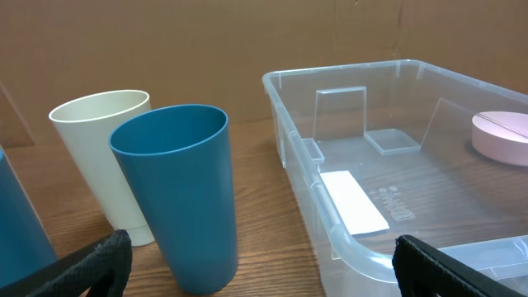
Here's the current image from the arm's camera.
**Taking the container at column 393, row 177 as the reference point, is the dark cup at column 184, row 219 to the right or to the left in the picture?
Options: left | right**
left

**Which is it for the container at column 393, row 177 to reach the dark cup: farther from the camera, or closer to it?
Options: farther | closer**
closer

